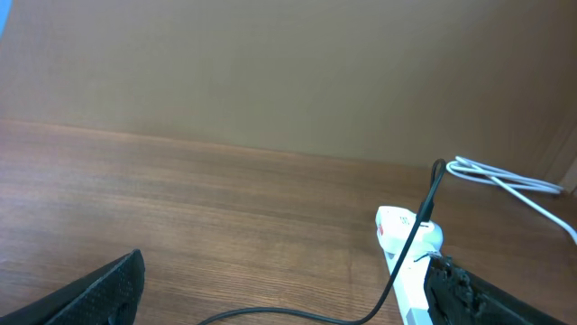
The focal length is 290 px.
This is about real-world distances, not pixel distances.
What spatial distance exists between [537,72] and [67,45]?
910 mm

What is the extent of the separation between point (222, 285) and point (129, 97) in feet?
1.604

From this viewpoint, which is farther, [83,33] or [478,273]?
[83,33]

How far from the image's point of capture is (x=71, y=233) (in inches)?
13.98

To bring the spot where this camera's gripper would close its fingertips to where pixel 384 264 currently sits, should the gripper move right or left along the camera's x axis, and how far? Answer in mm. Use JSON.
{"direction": "right", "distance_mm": 121}

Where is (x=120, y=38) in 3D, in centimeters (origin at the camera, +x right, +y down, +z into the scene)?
(-32.4, -24.2, 56.9)

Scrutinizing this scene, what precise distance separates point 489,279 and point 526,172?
400 millimetres

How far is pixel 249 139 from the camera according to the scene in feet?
2.097

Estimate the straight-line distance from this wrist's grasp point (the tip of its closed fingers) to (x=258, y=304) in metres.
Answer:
0.225

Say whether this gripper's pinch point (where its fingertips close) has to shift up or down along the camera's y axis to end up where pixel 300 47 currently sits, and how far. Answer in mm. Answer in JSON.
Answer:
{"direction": "up", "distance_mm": 250}

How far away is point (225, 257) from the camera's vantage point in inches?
13.56

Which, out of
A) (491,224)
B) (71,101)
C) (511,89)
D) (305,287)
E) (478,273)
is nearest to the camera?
(305,287)

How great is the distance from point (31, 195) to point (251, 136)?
0.379 m

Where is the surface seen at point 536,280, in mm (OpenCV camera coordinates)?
(310, 146, 358)

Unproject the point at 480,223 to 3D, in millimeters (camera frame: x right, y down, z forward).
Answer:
(307, 97, 456)

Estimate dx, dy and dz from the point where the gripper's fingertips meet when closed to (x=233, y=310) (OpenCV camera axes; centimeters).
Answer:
(-5.0, 10.9, 18.8)

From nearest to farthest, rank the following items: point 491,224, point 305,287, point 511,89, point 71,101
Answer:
point 305,287
point 491,224
point 511,89
point 71,101

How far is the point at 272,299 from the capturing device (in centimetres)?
29.9

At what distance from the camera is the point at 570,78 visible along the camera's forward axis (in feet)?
1.752

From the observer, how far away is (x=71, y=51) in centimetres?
58.8

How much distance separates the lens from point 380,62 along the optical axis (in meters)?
0.551

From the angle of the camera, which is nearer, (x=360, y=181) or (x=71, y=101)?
(x=360, y=181)

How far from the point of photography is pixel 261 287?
1.018 feet

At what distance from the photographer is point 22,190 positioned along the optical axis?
426 mm

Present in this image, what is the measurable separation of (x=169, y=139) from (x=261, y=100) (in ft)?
0.737

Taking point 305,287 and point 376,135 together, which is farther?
point 376,135

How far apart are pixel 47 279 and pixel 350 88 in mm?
534
